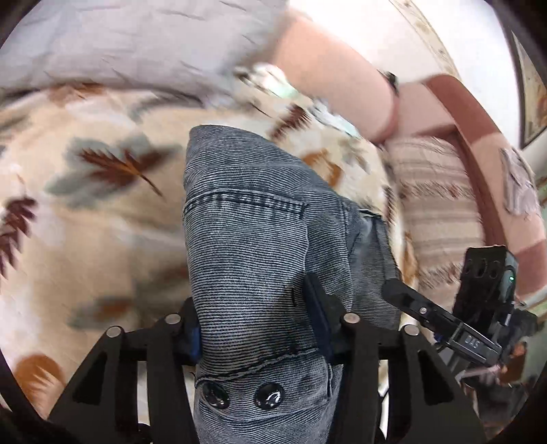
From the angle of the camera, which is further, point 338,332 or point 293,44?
point 293,44

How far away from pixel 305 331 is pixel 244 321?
0.04 meters

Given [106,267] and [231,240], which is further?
[106,267]

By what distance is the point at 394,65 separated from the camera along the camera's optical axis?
0.57 metres

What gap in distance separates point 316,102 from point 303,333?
1.821ft

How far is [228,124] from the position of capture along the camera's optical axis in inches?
12.03

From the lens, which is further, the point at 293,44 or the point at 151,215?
the point at 293,44

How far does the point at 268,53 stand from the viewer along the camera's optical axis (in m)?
0.37

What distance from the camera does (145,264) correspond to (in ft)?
0.59

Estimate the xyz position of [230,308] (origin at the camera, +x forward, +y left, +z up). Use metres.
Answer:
(0.088, 0.014, -0.038)

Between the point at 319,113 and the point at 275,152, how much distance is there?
1.410 ft

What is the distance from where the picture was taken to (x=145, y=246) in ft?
0.61

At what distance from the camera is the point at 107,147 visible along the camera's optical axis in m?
0.20

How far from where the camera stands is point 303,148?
38.3 cm

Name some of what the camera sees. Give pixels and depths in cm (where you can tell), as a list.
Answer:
- grey pillow [136, 41]
- striped cloth [441, 212]: 44.2 cm
- pink headboard [335, 79]: 45.1 cm

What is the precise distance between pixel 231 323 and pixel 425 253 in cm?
55.1

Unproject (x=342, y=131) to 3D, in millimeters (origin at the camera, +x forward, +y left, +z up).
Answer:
(514, -219, 254)

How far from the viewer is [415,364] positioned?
47mm
